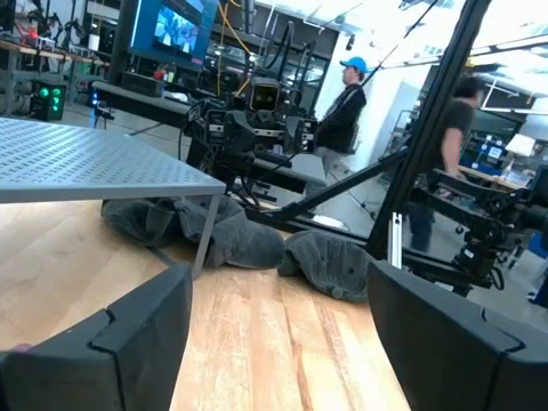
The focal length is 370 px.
Say how much deeper the spot at pixel column 515, row 89 sits than the spot at pixel column 61, row 196.
[A] 8572 mm
[B] 15868 mm
[C] 4631 mm
C
Which one is closer to the lens, the spot at pixel column 98, row 154 or the spot at pixel column 260, row 393, in this image?
[A] the spot at pixel column 98, row 154
[B] the spot at pixel column 260, row 393
B
Quick one: depth of the spot at pixel column 39, row 238?
[A] 45 mm
[B] 208 mm
[C] 97 mm
[D] 448 mm
D
what is distance of the spot at pixel column 507, row 72 to the camera
[A] 4954 mm
[B] 2745 mm
A
The spot at pixel column 180, row 45: more than 500 mm from the lens or not?
[A] Yes
[B] No
A
